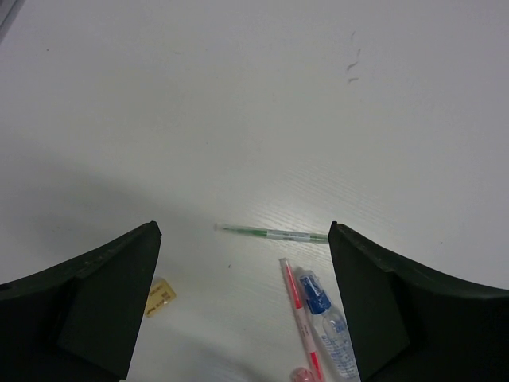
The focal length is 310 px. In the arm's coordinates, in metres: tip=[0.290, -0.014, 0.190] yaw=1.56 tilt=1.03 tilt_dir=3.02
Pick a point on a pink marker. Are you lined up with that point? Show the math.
Pink marker: pixel (306, 334)
Where the gripper would land if lowered vertically: (218, 234)
Gap right in the picture ≈ 0.094 m
Gap up in the picture ≈ -0.106 m
Picture right, in the arm's axes = (cos(yaw), sin(yaw)) = (cos(1.56), sin(1.56)) = (0.011, 1.000)
Picture up, in the arm's axes = (-sin(yaw), cos(yaw)) = (-1.000, 0.011)
Move = gap right × picture right + gap up × picture up = 0.094 × (0.011, 1.000) + (-0.106) × (-1.000, 0.011) = (0.107, 0.093) m
Target = tip + move = (0.290, -0.014) + (0.107, 0.093) = (0.397, 0.079) m
Length of the move = √(0.107² + 0.093²) = 0.142 m
Lined up (within 0.02 m)? 0.142 ≥ 0.02, so no
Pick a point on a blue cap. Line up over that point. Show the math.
Blue cap: pixel (319, 302)
Where the gripper would land if lowered vertically: (218, 234)
Gap right in the picture ≈ 0.102 m
Gap up in the picture ≈ -0.070 m
Picture right, in the arm's axes = (cos(yaw), sin(yaw)) = (cos(1.56), sin(1.56)) = (0.011, 1.000)
Picture up, in the arm's axes = (-sin(yaw), cos(yaw)) = (-1.000, 0.011)
Move = gap right × picture right + gap up × picture up = 0.102 × (0.011, 1.000) + (-0.070) × (-1.000, 0.011) = (0.071, 0.101) m
Target = tip + move = (0.290, -0.014) + (0.071, 0.101) = (0.361, 0.087) m
Length of the move = √(0.071² + 0.101²) = 0.123 m
Lined up already (within 0.02 m)? 0.123 ≥ 0.02, so no
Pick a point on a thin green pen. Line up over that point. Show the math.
Thin green pen: pixel (250, 231)
Where the gripper would land if lowered vertically: (218, 234)
Gap right in the picture ≈ 0.034 m
Gap up in the picture ≈ 0.003 m
Picture right, in the arm's axes = (cos(yaw), sin(yaw)) = (cos(1.56), sin(1.56)) = (0.011, 1.000)
Picture up, in the arm's axes = (-sin(yaw), cos(yaw)) = (-1.000, 0.011)
Move = gap right × picture right + gap up × picture up = 0.034 × (0.011, 1.000) + 0.003 × (-1.000, 0.011) = (-0.003, 0.034) m
Target = tip + move = (0.290, -0.014) + (-0.003, 0.034) = (0.287, 0.020) m
Length of the move = √((-0.003)² + 0.034²) = 0.034 m
Lined up already (within 0.02 m)? 0.034 ≥ 0.02, so no
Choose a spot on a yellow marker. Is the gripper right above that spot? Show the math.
Yellow marker: pixel (161, 294)
Where the gripper would land if lowered vertically: (218, 234)
Gap right in the picture ≈ -0.054 m
Gap up in the picture ≈ -0.059 m
Picture right, in the arm's axes = (cos(yaw), sin(yaw)) = (cos(1.56), sin(1.56)) = (0.011, 1.000)
Picture up, in the arm's axes = (-sin(yaw), cos(yaw)) = (-1.000, 0.011)
Move = gap right × picture right + gap up × picture up = -0.054 × (0.011, 1.000) + (-0.059) × (-1.000, 0.011) = (0.058, -0.055) m
Target = tip + move = (0.290, -0.014) + (0.058, -0.055) = (0.348, -0.069) m
Length of the move = √(0.058² + (-0.055)²) = 0.080 m
Lined up (within 0.02 m)? 0.080 ≥ 0.02, so no
